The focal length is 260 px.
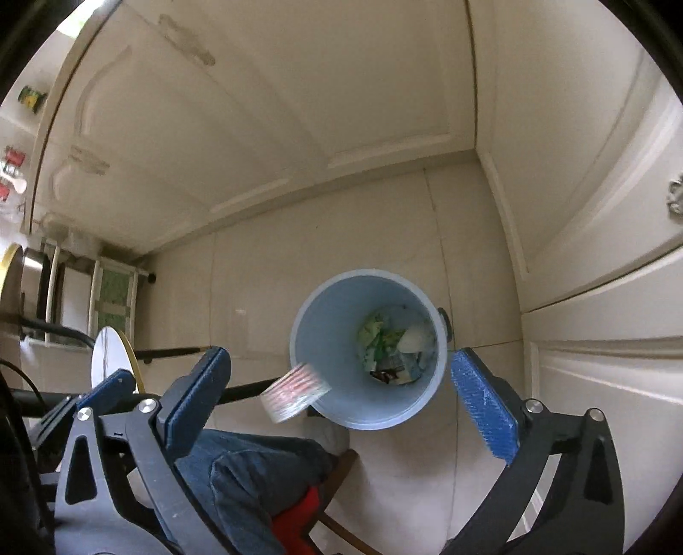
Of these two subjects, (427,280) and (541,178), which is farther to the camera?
(427,280)

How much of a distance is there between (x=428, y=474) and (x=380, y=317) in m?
0.433

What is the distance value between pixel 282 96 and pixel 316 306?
38.9cm

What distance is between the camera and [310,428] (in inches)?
23.78

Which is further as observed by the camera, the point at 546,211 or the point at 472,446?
the point at 472,446

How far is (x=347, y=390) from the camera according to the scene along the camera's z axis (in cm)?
47.0

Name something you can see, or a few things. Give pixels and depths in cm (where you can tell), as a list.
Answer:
- striped packet [295, 391]
- blue bin [369, 350]: 57.3 cm

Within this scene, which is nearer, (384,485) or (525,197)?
(525,197)

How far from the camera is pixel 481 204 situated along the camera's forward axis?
1.899 feet

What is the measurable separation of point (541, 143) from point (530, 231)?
17.5cm

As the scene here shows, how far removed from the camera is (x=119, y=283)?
97.9cm

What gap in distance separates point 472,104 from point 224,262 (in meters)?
0.877

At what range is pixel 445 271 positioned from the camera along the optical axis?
590 millimetres

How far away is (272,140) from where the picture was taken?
51.2 cm

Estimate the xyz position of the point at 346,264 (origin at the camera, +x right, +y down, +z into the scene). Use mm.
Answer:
(25, -32, 692)

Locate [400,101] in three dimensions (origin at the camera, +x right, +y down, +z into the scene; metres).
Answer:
(0.123, -0.338, 0.419)

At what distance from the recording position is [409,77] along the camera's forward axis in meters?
0.359

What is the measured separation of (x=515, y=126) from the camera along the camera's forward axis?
11.43 inches
